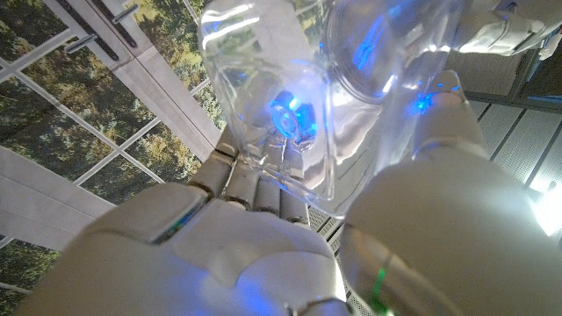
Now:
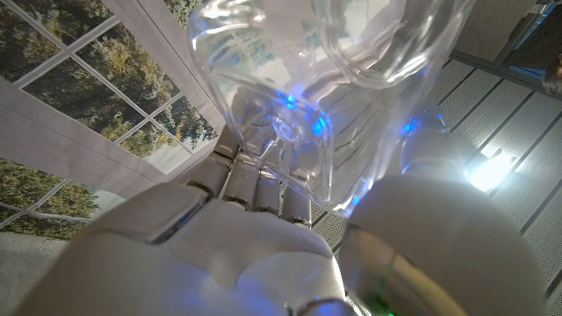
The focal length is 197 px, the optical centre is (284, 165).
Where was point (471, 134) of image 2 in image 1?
[511, 167]
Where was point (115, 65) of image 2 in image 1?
[155, 155]
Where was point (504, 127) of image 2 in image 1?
[548, 156]
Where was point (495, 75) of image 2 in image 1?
[515, 107]
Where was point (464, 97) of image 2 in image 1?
[489, 132]
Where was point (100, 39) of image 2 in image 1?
[145, 137]
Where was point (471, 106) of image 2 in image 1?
[500, 140]
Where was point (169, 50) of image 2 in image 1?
[199, 136]
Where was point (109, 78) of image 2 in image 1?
[149, 166]
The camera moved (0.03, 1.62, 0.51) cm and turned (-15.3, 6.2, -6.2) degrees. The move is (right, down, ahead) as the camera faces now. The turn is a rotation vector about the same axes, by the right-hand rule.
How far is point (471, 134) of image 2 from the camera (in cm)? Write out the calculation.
Match in image 1: (511, 167)
Lens distortion: small
With the camera's turn undone = (511, 167) rotated by (15.3, -6.2, 6.2) degrees = (471, 138)
Parallax in y = 138 − 134 = 4 px, too small to triangulate
Depth ≈ 139.4 cm
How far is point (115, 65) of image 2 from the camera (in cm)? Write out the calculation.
Match in image 1: (155, 155)
Lens distortion: small, but non-square pixels can throw off triangulation
Depth ≈ 45.6 cm
